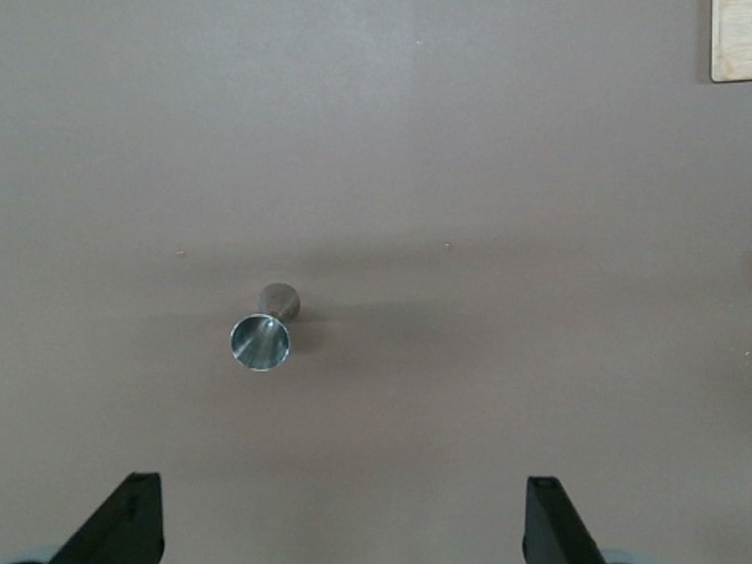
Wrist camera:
How far is the jigger in front of your fingers, counting only the gripper's forward direction? Reply in plain English.
Depth-wise, along the approach, the jigger lies in front of the fingers by 0.340 metres.
Does the jigger lie left or right of the jaws? Reply in plain English.
Aligning the TCP with the jigger requires a shift to the left.
